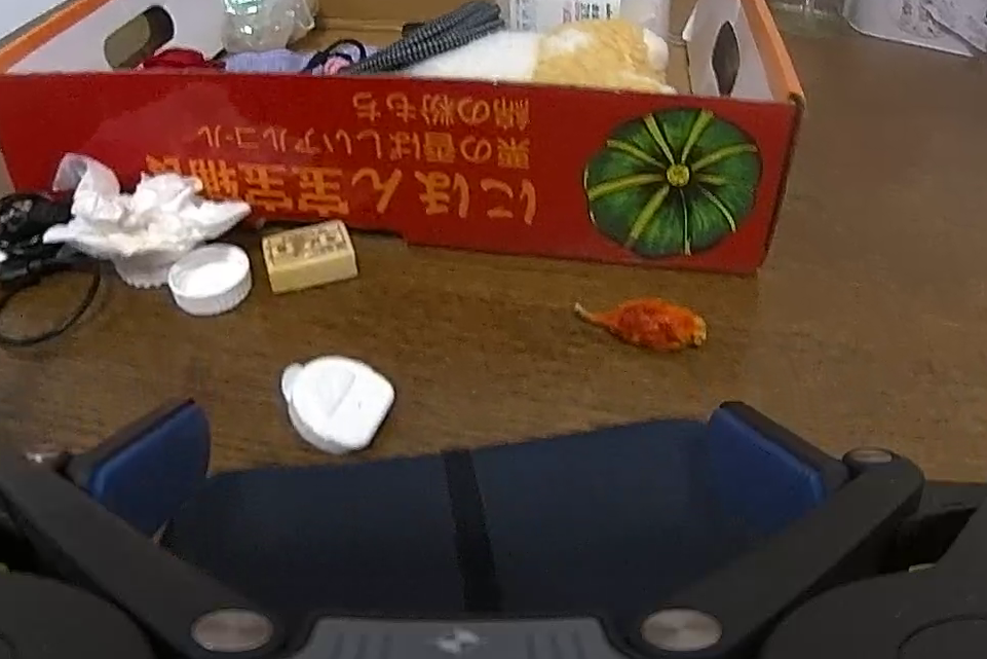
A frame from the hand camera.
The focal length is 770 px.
[request] After a horizontal flip of the image, would the orange scrap seen at (650, 324) sit on the left side of the tan block seen at (311, 257)?
[reply] yes
[request] Suppose the tan block seen at (311, 257) gets flicked horizontally so it leaves the picture as soon as possible. Does it go right or left?
[reply] left
[request] In a horizontally mirrored copy of this shot, the orange scrap seen at (650, 324) sits on which side of the white cap seen at (211, 283), right or left?
[reply] left
